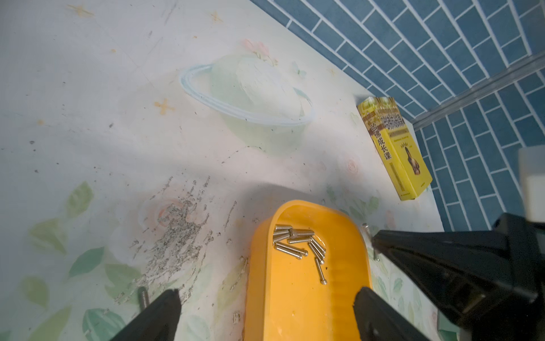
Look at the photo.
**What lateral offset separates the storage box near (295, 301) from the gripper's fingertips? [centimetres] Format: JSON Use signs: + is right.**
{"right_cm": 3.9}

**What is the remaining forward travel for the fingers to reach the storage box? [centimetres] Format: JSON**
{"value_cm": 9.8}

